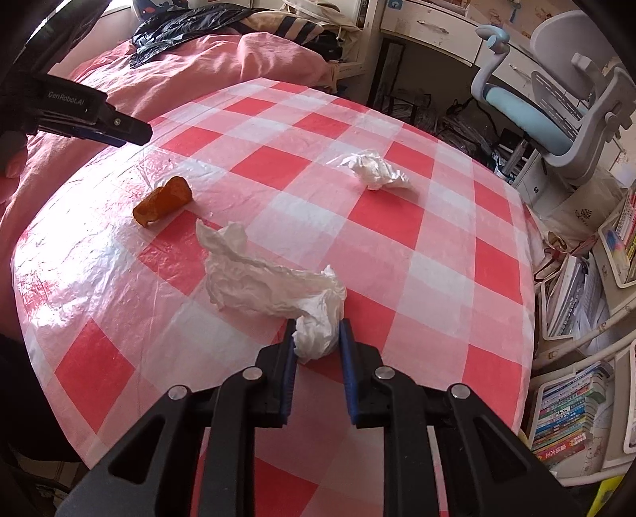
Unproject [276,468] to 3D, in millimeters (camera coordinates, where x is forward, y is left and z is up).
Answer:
(85, 20, -100)

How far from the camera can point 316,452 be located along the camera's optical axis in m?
0.093

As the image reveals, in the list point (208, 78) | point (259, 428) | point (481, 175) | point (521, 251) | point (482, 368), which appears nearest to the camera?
point (259, 428)

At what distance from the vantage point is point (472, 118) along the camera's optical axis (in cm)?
103.2

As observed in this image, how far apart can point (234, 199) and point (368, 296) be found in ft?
0.408

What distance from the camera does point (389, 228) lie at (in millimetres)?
186

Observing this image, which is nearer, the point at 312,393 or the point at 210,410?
the point at 210,410

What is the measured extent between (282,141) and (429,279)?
0.198 m

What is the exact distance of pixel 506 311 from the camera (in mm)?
151

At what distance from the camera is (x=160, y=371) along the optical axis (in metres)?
0.103

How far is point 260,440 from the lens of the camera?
0.093 metres

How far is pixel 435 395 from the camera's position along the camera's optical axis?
6.9 cm

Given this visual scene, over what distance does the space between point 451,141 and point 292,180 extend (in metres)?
1.271

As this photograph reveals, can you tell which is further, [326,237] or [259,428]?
[326,237]

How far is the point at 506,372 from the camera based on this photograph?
0.396ft

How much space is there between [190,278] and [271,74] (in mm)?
473

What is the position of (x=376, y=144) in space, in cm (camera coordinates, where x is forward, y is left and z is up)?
(26.3, -6.9, 13.6)

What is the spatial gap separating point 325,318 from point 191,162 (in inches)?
7.85

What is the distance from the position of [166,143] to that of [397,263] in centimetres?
27.4

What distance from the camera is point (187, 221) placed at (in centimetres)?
16.4

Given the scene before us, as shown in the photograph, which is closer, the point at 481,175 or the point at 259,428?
the point at 259,428

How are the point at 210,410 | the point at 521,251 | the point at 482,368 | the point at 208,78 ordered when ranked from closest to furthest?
the point at 210,410, the point at 482,368, the point at 521,251, the point at 208,78

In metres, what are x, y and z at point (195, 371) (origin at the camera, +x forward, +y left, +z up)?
(0.108, 0.064, -0.059)
